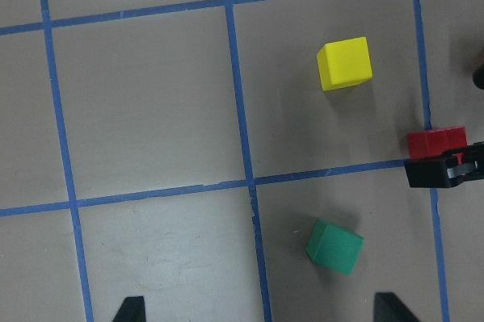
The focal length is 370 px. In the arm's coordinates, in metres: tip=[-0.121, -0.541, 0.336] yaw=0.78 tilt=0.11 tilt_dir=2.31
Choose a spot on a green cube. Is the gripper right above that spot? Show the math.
Green cube: at (334, 247)
Where the gripper would land: (238, 210)
Gap right in the image: about 0.114 m
Gap up in the image: about -0.041 m
Image right, in the arm's axes = (cos(yaw), sin(yaw)) = (cos(0.78), sin(0.78)) = (0.711, 0.703)
Image up, in the arm's axes = (-sin(yaw), cos(yaw)) = (-0.703, 0.711)
Move = gap right * image right + gap up * image up = 0.114 * (0.711, 0.703) + (-0.041) * (-0.703, 0.711) = (0.110, 0.051) m
Goal = tip + move = (-0.121, -0.541) + (0.110, 0.051) = (-0.011, -0.490) m
Distance to move = sqrt(0.110^2 + 0.051^2) = 0.121 m
Lined up (within 0.02 m)? 0.121 >= 0.02, so no
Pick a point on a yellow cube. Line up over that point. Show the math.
Yellow cube: at (343, 60)
Where the gripper would land: (238, 210)
Gap right in the image: about 0.126 m
Gap up in the image: about 0.183 m
Image right, in the arm's axes = (cos(yaw), sin(yaw)) = (cos(0.78), sin(0.78)) = (0.711, 0.703)
Image up, in the arm's axes = (-sin(yaw), cos(yaw)) = (-0.703, 0.711)
Move = gap right * image right + gap up * image up = 0.126 * (0.711, 0.703) + 0.183 * (-0.703, 0.711) = (-0.039, 0.219) m
Goal = tip + move = (-0.121, -0.541) + (-0.039, 0.219) = (-0.160, -0.322) m
Distance to move = sqrt((-0.039)^2 + 0.219^2) = 0.222 m
Lined up already (within 0.02 m)? 0.222 >= 0.02, so no
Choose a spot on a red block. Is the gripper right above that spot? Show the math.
Red block: at (427, 143)
Where the gripper would land: (238, 210)
Gap right in the image: about 0.228 m
Gap up in the image: about 0.083 m
Image right, in the arm's axes = (cos(yaw), sin(yaw)) = (cos(0.78), sin(0.78)) = (0.711, 0.703)
Image up, in the arm's axes = (-sin(yaw), cos(yaw)) = (-0.703, 0.711)
Move = gap right * image right + gap up * image up = 0.228 * (0.711, 0.703) + 0.083 * (-0.703, 0.711) = (0.104, 0.219) m
Goal = tip + move = (-0.121, -0.541) + (0.104, 0.219) = (-0.017, -0.322) m
Distance to move = sqrt(0.104^2 + 0.219^2) = 0.242 m
Lined up (within 0.02 m)? 0.242 >= 0.02, so no
